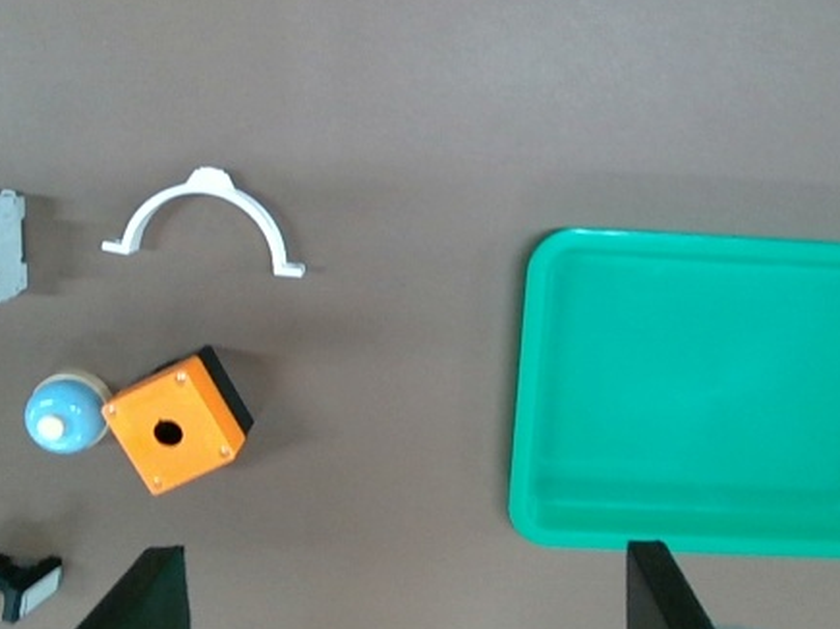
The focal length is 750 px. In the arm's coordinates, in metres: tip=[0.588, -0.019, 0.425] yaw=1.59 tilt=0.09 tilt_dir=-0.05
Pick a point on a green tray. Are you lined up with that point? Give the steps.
Green tray: at (539, 398)
Going straight down, the gripper lands at: (440, 249)
Error right in the picture ≈ 0.076 m
Error up in the picture ≈ -0.114 m
Picture right, in the arm's axes = (cos(yaw), sin(yaw)) = (cos(1.59), sin(1.59)) = (-0.019, 1.000)
Picture up, in the arm's axes = (-sin(yaw), cos(yaw)) = (-1.000, -0.019)
Move = error right * picture right + error up * picture up = 0.076 * (-0.019, 1.000) + (-0.114) * (-1.000, -0.019) = (0.113, 0.078) m
Target = tip + move = (0.588, -0.019) + (0.113, 0.078) = (0.701, 0.059) m
Length of the move = sqrt(0.113^2 + 0.078^2) = 0.137 m
Lined up (within 0.02 m)? 0.137 >= 0.02, so no
